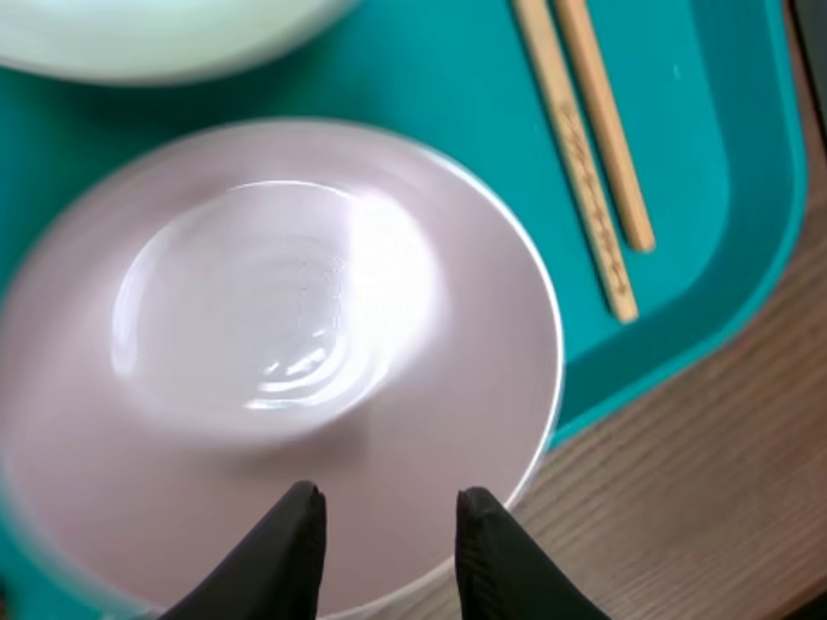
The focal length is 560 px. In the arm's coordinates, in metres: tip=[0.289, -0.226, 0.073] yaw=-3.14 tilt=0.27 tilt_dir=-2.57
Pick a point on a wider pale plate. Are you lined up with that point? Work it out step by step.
Wider pale plate: pixel (281, 302)
Going straight down, the gripper lands at: (334, 359)
Error right in the image ≈ -0.014 m
Error up in the image ≈ 0.017 m
Image right, in the arm's axes = (cos(yaw), sin(yaw)) = (cos(-3.14), sin(-3.14)) = (-1.000, -0.002)
Image up, in the arm's axes = (-sin(yaw), cos(yaw)) = (0.002, -1.000)
Move = error right · image right + error up · image up = -0.014 · (-1.000, -0.002) + 0.017 · (0.002, -1.000) = (0.014, -0.017) m
Goal = tip + move = (0.289, -0.226) + (0.014, -0.017) = (0.303, -0.243) m
Length of the move = √(0.014² + (-0.017)²) = 0.022 m
Lined up (within 0.02 m)? 0.022 ≥ 0.02, so no
